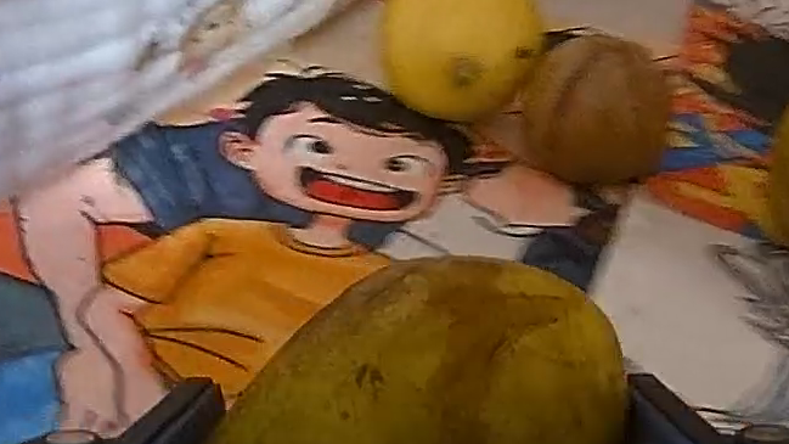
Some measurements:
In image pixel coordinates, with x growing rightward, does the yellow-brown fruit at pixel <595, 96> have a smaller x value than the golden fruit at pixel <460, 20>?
no

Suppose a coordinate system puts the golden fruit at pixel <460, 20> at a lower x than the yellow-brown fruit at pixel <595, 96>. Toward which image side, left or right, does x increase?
right

